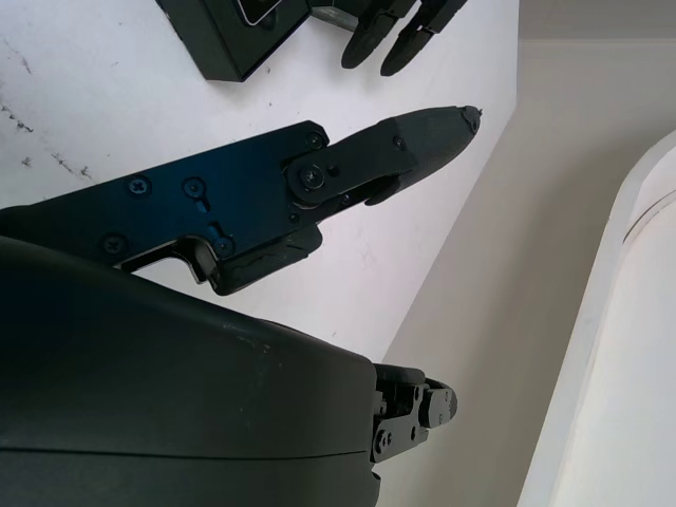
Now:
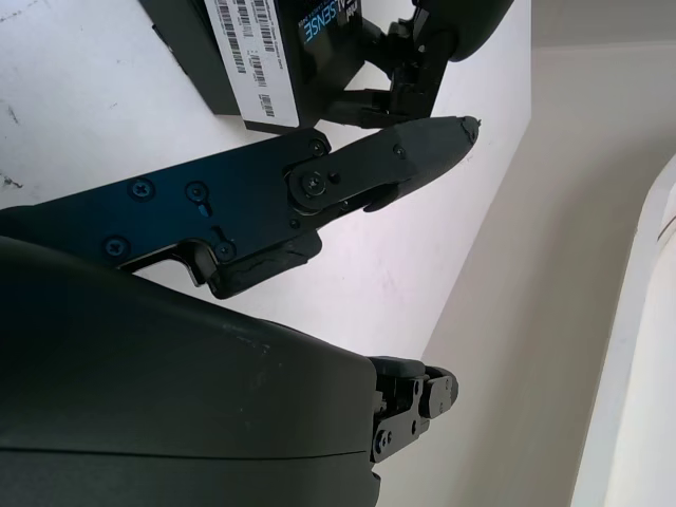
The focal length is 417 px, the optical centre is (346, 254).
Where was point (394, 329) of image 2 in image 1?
[372, 301]
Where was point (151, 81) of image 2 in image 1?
[149, 45]
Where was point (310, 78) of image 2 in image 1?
moved
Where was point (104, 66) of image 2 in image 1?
[106, 27]
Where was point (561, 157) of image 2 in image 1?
[543, 149]
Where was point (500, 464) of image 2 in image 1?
[469, 437]
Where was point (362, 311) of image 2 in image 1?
[341, 280]
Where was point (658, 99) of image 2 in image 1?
[638, 96]
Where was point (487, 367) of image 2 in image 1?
[462, 346]
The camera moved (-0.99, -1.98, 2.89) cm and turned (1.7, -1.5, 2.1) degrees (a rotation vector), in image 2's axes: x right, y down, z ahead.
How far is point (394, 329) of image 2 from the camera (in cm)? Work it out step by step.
Match in image 1: (372, 301)
Lens distortion: small
Corrected for the turn = (372, 301) rotated by (-1.7, 1.5, -2.1) degrees = (385, 312)
Parallax in y = 312 - 329 = -17 px
Pixels from centre = 312 - 254 = 58 px
Depth = (focal length * move down - pixels from centre * move ahead) / parallax = (417 * (-1.98) - 58 * 2.89) / (-17) = (-825.66 - 167.62) / (-17) = -993.28 / (-17) = 58.4 cm
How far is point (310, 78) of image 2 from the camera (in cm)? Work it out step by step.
Match in image 1: it moved, so can't triangulate
Depth: about 22.2 cm
